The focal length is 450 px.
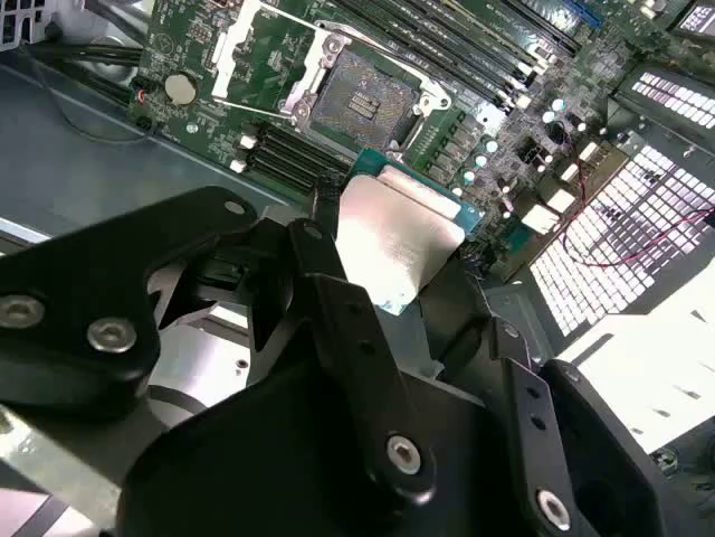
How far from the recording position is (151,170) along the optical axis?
0.288 m

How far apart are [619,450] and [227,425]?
0.079 metres

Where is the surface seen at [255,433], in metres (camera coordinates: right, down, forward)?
(-0.014, 0.024, 0.063)

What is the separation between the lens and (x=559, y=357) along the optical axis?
0.257m

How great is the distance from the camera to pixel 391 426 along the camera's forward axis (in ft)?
0.211

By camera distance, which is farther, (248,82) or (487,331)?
(248,82)

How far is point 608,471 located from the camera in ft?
0.297

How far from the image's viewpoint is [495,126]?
31.1cm

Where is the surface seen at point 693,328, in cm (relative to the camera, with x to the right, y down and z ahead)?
(34.4, 6.3, 44.6)

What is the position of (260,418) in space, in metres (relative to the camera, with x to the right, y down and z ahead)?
(-0.014, 0.023, 0.065)

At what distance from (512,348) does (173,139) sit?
0.966ft

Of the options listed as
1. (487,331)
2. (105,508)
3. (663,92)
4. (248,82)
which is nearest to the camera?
(105,508)

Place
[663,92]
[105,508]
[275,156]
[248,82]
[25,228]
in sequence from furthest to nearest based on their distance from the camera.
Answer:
[275,156] > [248,82] > [663,92] > [25,228] > [105,508]

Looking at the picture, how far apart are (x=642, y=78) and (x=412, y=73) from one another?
14.4 centimetres

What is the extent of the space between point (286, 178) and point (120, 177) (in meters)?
0.113

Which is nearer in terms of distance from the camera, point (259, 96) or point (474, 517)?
point (474, 517)

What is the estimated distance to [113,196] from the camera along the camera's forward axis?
0.254 metres

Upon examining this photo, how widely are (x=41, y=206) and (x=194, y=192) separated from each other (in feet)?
0.569

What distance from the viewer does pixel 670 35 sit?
8.43 inches

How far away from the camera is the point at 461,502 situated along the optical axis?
6.7 cm

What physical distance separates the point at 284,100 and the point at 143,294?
26.3cm

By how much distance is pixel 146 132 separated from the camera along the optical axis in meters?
0.309

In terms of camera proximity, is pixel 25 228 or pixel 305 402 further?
pixel 25 228
